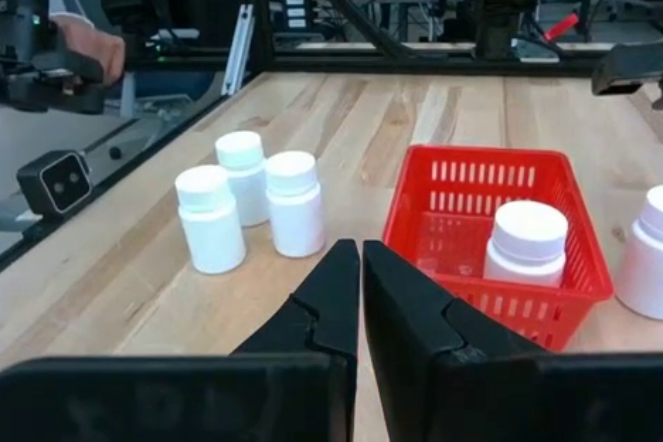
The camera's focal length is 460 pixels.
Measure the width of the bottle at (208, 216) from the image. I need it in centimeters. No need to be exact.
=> 4 centimeters
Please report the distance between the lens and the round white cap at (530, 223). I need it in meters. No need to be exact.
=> 0.25 meters
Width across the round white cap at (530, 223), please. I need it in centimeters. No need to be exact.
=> 4 centimeters
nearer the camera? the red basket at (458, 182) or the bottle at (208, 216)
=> The bottle
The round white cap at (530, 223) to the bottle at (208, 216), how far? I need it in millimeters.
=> 199 millimeters
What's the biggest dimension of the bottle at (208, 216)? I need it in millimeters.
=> 77 millimeters
